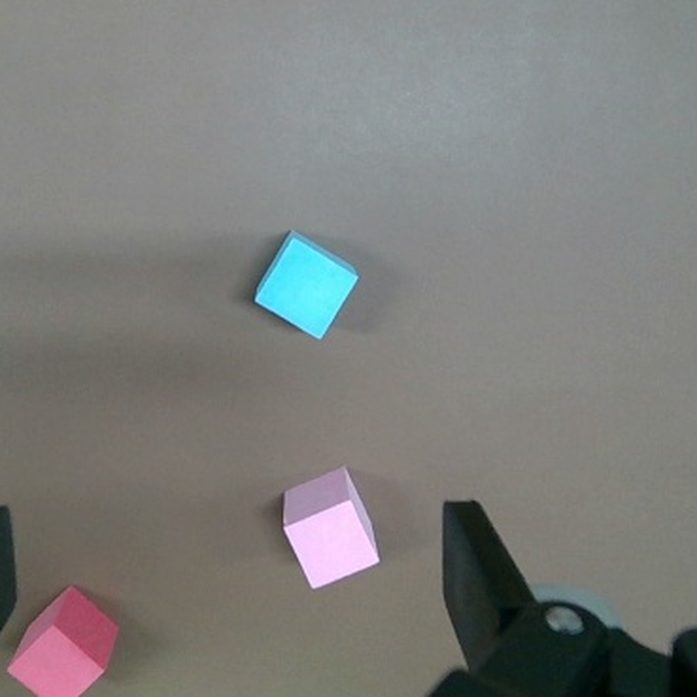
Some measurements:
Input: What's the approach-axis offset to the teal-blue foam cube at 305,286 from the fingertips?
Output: Measured along the approach axis, the fingertips are short of the teal-blue foam cube at 305,286 by 40.5 centimeters.
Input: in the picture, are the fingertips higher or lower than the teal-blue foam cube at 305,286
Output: The fingertips are lower in the picture.
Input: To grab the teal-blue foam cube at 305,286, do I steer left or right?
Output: To line up with the teal-blue foam cube at 305,286, the gripper must shift right.
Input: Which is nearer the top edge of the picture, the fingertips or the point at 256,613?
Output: The fingertips are closer to the top edge than the point at 256,613.
